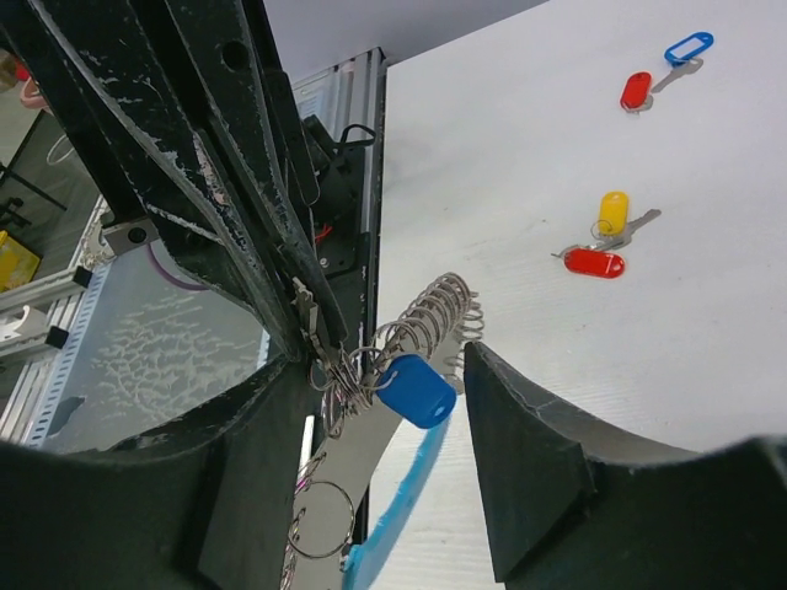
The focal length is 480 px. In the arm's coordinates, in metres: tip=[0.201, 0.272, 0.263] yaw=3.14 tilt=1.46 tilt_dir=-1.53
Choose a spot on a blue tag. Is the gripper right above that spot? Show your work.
Blue tag: at (416, 393)
Where the gripper would land: (387, 350)
Gap right in the image ≈ 0.007 m
Gap up in the image ≈ -0.014 m
Image right, in the arm's axes = (cos(yaw), sin(yaw)) = (cos(3.14), sin(3.14)) = (-1.000, 0.002)
Image up, in the arm's axes = (-sin(yaw), cos(yaw)) = (-0.002, -1.000)
Move = gap right × image right + gap up × image up = 0.007 × (-1.000, 0.002) + (-0.014) × (-0.002, -1.000) = (-0.007, 0.014) m
Goal = tip + move = (0.201, 0.272) + (-0.007, 0.014) = (0.194, 0.286) m
Distance to move = √((-0.007)² + 0.014²) = 0.016 m
Lined up (within 0.02 m)? 0.016 < 0.02, so yes
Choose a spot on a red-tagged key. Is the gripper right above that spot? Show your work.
Red-tagged key: at (594, 263)
Where the gripper would land: (387, 350)
Gap right in the image ≈ 0.083 m
Gap up in the image ≈ 0.173 m
Image right, in the arm's axes = (cos(yaw), sin(yaw)) = (cos(3.14), sin(3.14)) = (-1.000, 0.002)
Image up, in the arm's axes = (-sin(yaw), cos(yaw)) = (-0.002, -1.000)
Move = gap right × image right + gap up × image up = 0.083 × (-1.000, 0.002) + 0.173 × (-0.002, -1.000) = (-0.083, -0.173) m
Goal = tip + move = (0.201, 0.272) + (-0.083, -0.173) = (0.118, 0.099) m
Distance to move = √((-0.083)² + (-0.173)²) = 0.192 m
Lined up (within 0.02 m)? 0.192 ≥ 0.02, so no
